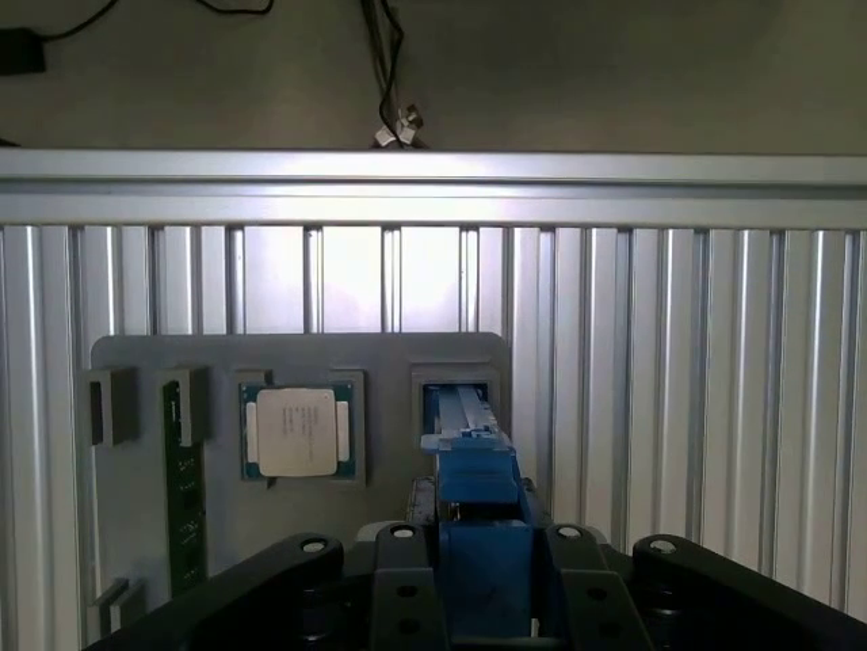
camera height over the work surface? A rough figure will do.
around 270 millimeters
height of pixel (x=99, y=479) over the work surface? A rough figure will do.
around 0 millimeters
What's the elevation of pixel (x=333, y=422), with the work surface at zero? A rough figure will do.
around 17 millimeters
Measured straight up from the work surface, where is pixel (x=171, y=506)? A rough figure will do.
around 26 millimeters
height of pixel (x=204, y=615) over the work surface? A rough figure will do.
around 191 millimeters
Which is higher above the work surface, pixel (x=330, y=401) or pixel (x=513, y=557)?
pixel (x=513, y=557)
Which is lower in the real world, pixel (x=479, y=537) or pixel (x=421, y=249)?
pixel (x=421, y=249)
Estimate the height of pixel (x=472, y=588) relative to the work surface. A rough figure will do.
around 159 millimeters
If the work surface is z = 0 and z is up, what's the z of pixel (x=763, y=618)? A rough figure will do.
around 190 millimeters
